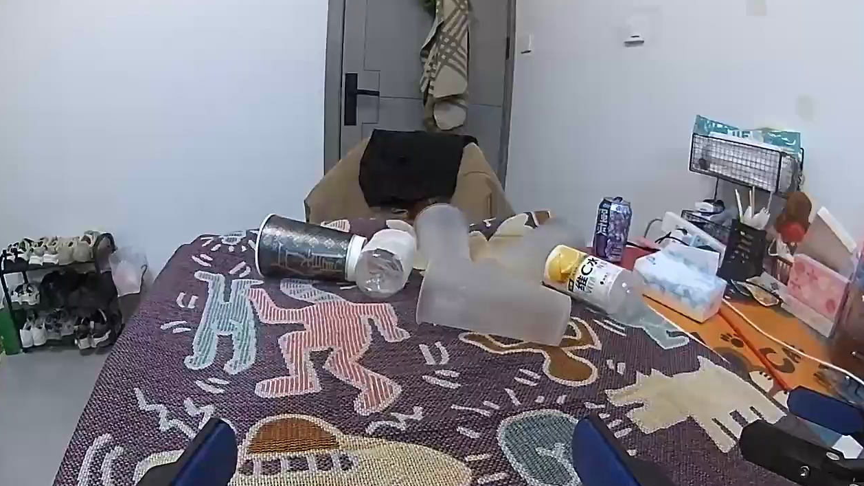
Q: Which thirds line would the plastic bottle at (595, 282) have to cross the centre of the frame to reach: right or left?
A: left
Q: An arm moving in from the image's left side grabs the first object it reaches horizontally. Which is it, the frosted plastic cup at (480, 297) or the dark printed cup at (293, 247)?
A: the dark printed cup
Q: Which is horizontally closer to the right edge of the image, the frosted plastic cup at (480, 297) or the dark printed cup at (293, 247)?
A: the frosted plastic cup
